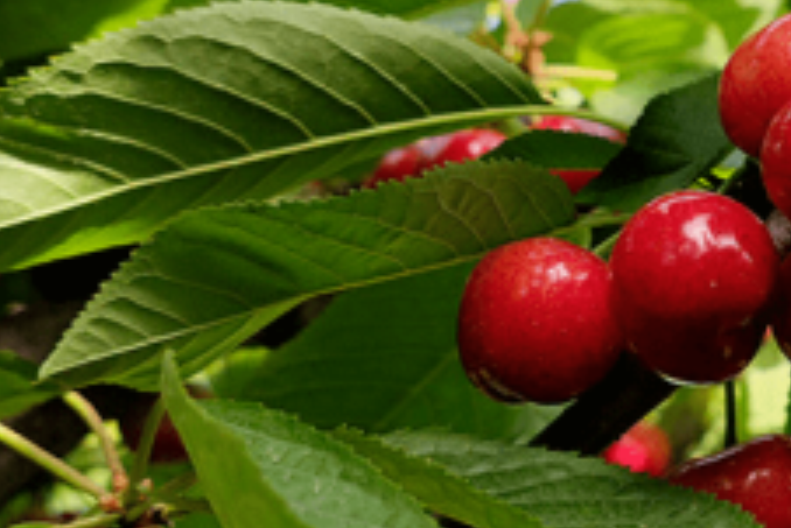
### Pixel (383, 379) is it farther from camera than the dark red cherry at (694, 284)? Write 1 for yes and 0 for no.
1

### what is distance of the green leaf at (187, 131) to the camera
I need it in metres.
Roughly 0.26m from the viewpoint.

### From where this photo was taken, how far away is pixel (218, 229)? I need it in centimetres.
Its depth is about 23cm.

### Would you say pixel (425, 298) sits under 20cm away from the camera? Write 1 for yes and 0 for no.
0

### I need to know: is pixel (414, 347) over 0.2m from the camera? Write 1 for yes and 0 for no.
1

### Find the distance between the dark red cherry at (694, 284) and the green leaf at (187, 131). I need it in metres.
About 0.08m apart.

